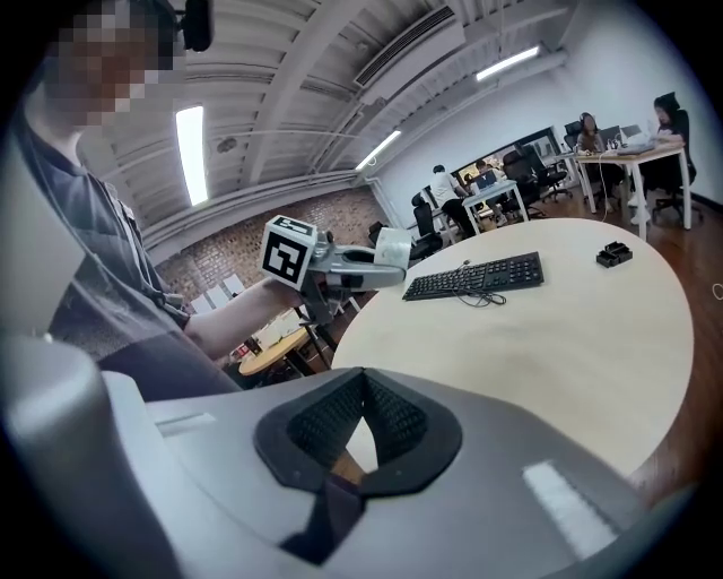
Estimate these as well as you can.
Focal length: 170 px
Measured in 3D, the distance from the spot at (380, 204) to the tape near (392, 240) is 15.5 feet.
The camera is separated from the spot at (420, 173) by 11.4 feet.
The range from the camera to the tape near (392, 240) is 0.8 feet.
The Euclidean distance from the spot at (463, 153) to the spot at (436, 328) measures 13.7 feet.
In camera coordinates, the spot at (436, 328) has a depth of 1.3 feet.
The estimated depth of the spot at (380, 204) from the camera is 14.5 feet.
